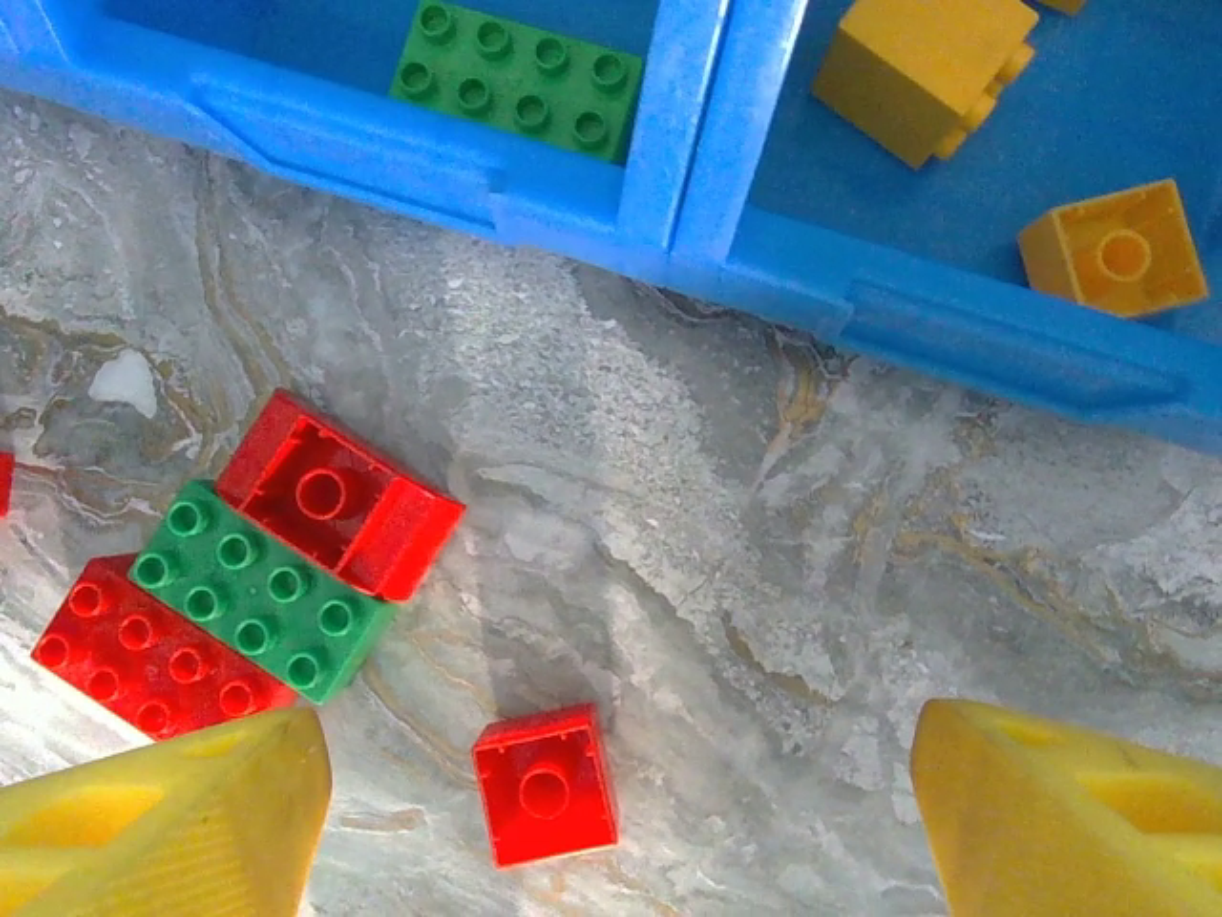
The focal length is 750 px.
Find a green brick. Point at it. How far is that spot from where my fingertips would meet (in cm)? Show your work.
Where the fingertips would meet: at (622, 741), depth ~ 9.3 cm
Green brick: at (302, 625), depth ~ 19.4 cm
Forward = object depth - fingertip depth = 19.4 - 9.3 = 10.1 cm
Right of the fingertips ~ -8.3 cm
Down from the fingertips ~ 0.8 cm
Distance = sqrt(forward**2 + right**2 + down**2) = sqrt(10.1**2 + (-8.3)**2 + 0.8**2) = 13.1 cm
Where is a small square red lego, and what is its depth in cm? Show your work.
Position in the image: (541, 768)
Opposite edges: (530, 717), (558, 854)
Apparent span = sqrt((558 - 530)**2 + (854 - 717)**2) = 140 px
True span ~ 3.4 cm
Distance from the camera = focal length * true span / apparent span = 750 * 3.4 / 140 = 18.2 cm
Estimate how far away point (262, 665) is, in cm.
19.4
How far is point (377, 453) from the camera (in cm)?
19.8
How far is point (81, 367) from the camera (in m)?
0.22
